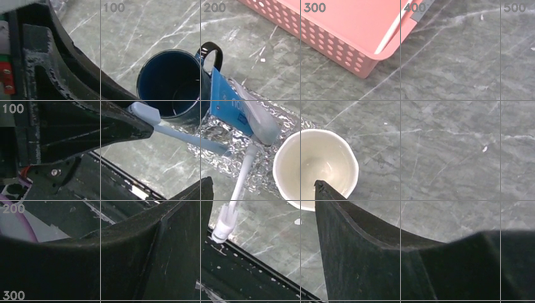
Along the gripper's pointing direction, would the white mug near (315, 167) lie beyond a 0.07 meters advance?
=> Yes.
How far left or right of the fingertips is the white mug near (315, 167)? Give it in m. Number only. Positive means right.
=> +0.058
